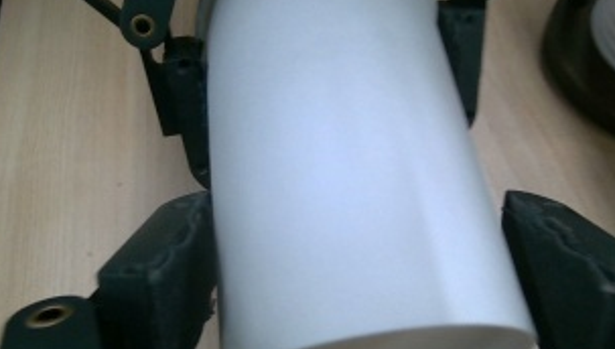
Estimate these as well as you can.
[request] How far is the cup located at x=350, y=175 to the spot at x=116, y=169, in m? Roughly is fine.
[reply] 0.17 metres
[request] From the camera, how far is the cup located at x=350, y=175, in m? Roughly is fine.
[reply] 0.07 metres
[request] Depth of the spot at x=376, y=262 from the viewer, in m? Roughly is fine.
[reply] 0.06 metres
